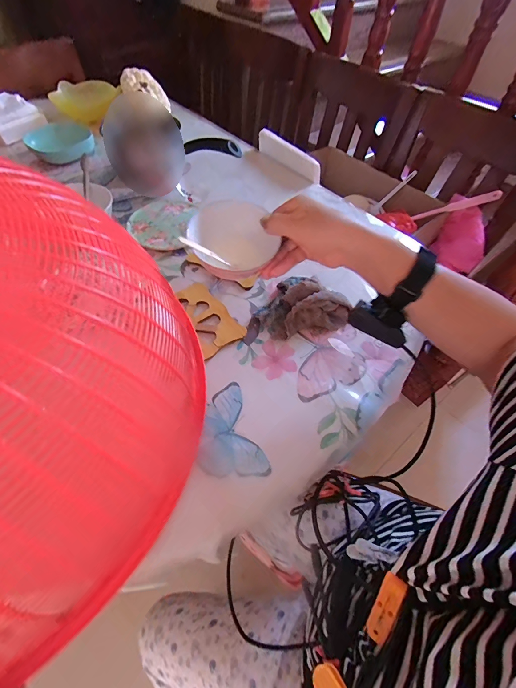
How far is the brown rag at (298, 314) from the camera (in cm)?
48.2
